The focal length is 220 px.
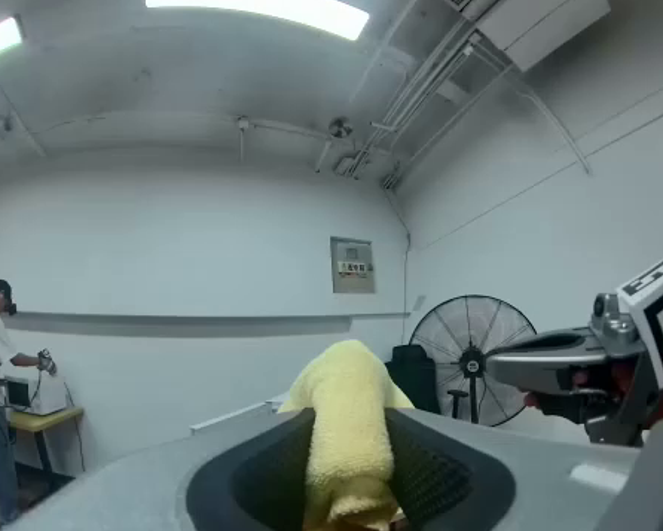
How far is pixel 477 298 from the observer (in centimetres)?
106.7

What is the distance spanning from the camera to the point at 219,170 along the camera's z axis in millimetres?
1955

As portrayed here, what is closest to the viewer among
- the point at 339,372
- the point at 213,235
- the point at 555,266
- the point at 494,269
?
the point at 339,372

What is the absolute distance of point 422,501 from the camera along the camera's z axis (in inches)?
1.91

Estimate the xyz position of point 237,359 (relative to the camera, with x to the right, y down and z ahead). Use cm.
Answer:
(-76.6, 72.5, 162.8)

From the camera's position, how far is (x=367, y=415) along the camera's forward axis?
0.08 m

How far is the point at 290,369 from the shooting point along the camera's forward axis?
1736 mm

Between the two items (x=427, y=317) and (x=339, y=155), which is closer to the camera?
(x=427, y=317)

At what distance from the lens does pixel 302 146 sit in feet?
7.08

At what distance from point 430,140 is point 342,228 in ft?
4.12

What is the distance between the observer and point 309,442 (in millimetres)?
76

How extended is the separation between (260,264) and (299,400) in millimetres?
1820

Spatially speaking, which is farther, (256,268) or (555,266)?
(256,268)

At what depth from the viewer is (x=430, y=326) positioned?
124.8cm

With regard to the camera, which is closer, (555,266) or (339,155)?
(555,266)

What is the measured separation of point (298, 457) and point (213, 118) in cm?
236.3

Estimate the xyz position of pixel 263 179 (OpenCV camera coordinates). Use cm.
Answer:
(-63.7, -82.2, 208.3)

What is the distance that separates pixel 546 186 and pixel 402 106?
134.8 cm

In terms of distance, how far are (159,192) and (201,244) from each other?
2.124 feet

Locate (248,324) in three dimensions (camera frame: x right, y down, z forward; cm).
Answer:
(-67.9, 47.0, 174.3)

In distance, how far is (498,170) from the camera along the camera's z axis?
145.4 cm

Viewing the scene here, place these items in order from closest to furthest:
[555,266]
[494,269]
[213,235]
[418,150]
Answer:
[555,266]
[494,269]
[213,235]
[418,150]

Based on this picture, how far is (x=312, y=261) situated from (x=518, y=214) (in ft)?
5.45
